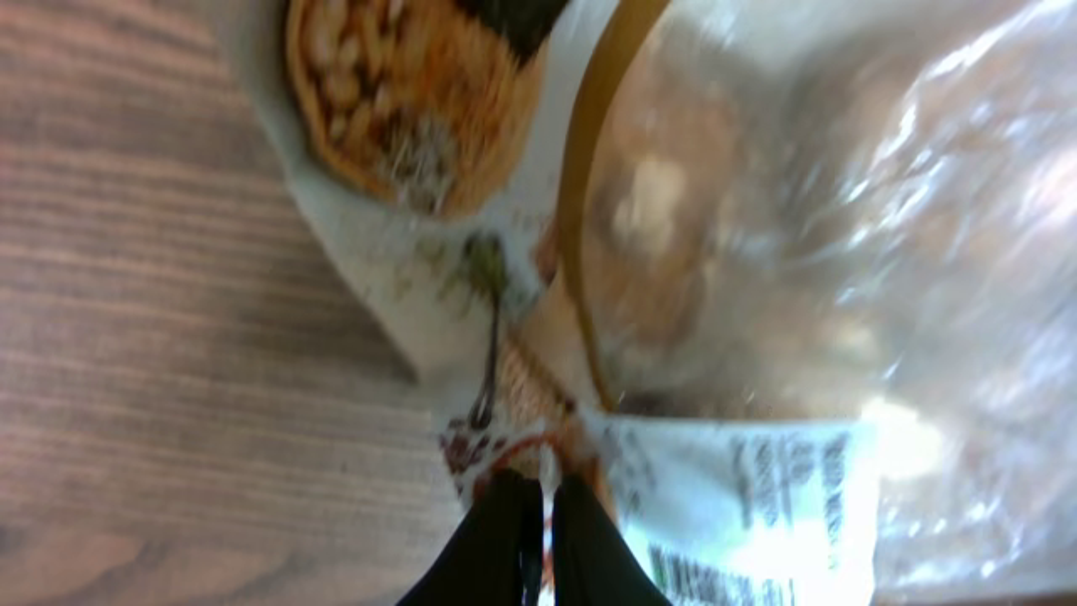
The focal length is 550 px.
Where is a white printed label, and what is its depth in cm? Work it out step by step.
Location: (746, 497)
Edges: (618, 510), (875, 516)
Size in pixels = √((875 − 618)² + (516 − 510)²) = 257 px
Actual size ≈ 4.9 cm
Distance from the camera = focal length × actual size ÷ size in pixels = 550 × 4.9 ÷ 257 = 10.5 cm
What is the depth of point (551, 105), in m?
0.09
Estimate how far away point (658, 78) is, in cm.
8.8
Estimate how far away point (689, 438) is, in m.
0.10
